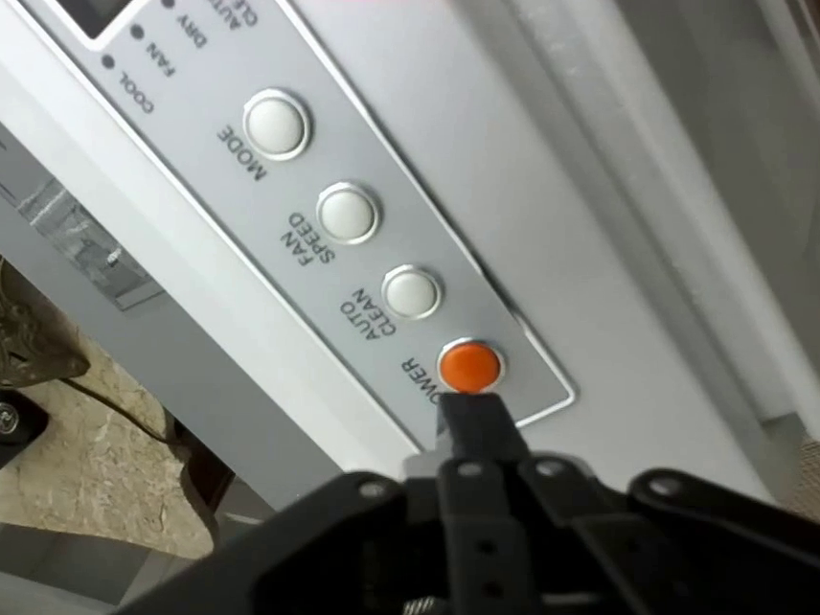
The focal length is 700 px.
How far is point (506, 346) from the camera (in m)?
0.178
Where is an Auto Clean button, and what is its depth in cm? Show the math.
Location: (411, 291)
Endpoints: (382, 282), (441, 302)
Apparent size = sqrt((441 - 382)**2 + (302 - 282)**2) = 62 px
Physical size ~ 1.5 cm
Distance = focal length * physical size / apparent size = 700 * 1.5 / 62 = 16.9 cm
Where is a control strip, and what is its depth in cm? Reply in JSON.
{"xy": [405, 221], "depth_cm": 16.2}
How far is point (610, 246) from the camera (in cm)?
16.0
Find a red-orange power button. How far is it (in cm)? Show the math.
Location: (470, 368)
Endpoints: (439, 367), (502, 367)
Apparent size = 502 - 439 = 63 px
Physical size ~ 1.6 cm
Distance = focal length * physical size / apparent size = 700 * 1.6 / 63 = 17.8 cm
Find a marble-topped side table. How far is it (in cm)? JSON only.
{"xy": [103, 479], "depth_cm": 79.7}
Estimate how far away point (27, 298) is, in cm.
60.6
